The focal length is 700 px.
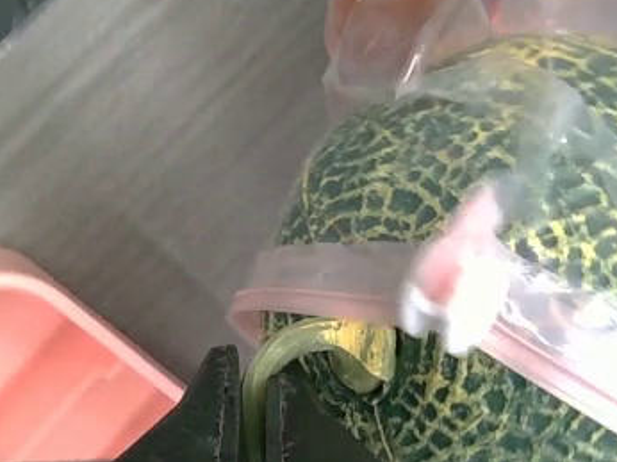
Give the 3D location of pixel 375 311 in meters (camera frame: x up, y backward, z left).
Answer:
(-0.014, -0.124, -0.012)

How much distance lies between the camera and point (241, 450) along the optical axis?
0.108 meters

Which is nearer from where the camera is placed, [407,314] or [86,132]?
[407,314]

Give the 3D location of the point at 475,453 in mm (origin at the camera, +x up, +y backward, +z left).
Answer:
(-40, -125, -30)

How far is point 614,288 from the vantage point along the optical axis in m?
0.131

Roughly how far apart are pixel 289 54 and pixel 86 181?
4.34 inches

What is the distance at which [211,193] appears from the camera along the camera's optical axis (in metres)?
0.328

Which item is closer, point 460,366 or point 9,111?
point 460,366

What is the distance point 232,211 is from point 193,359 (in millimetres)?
76

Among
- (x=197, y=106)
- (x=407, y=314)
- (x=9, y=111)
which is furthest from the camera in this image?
(x=197, y=106)

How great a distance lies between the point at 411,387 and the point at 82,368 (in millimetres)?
221

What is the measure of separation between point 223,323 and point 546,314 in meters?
0.238

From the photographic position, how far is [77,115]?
29.4 cm

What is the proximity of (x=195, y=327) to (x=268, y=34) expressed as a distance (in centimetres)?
14.2

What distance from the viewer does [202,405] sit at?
108 mm

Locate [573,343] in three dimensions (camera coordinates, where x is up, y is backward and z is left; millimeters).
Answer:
(-20, -125, -47)

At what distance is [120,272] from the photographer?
31.6cm

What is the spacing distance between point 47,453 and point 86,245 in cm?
9.9

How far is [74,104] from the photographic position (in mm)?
292

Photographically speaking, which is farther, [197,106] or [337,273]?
[197,106]

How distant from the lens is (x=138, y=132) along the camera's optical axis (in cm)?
30.7

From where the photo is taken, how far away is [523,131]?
0.477ft

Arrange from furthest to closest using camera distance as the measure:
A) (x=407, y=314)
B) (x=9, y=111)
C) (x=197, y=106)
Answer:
(x=197, y=106) > (x=9, y=111) > (x=407, y=314)
